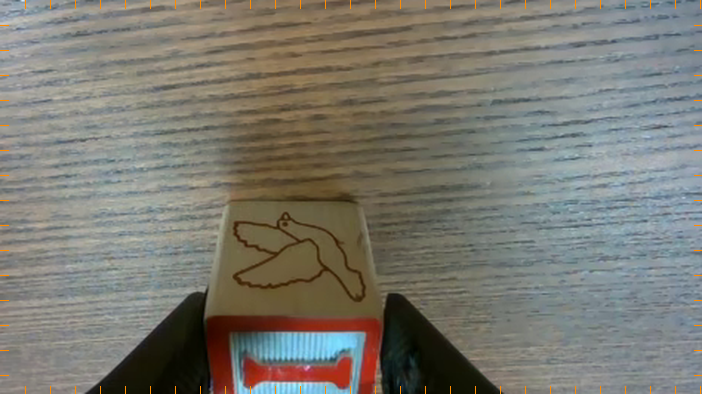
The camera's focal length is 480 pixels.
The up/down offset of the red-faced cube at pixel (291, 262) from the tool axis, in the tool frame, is 1.5 cm up.
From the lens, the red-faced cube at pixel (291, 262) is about 8.7 cm away.
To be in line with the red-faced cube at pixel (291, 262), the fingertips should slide 0.1 cm to the left.
